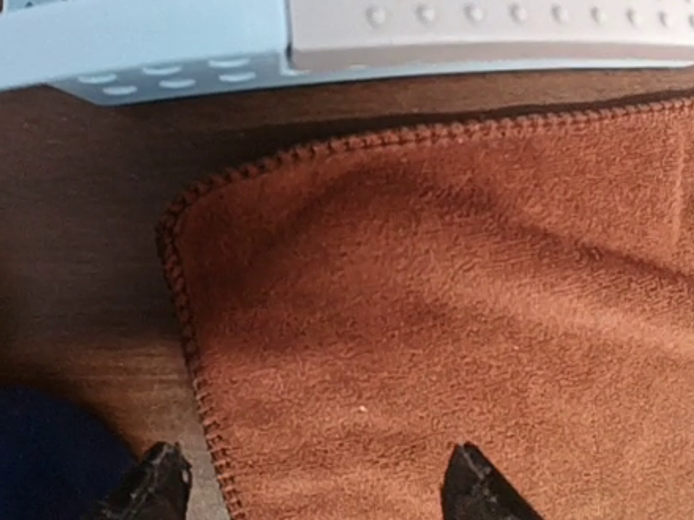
fingertips to the left of the rust towel at (562, 292)? Write 1 for yes and 0 for no.
1
Hey, if I nudge the gripper 3.4 cm forward, are the fingertips going to end up past the rust towel at (562, 292)? Write 1 for yes and 0 for no.
0
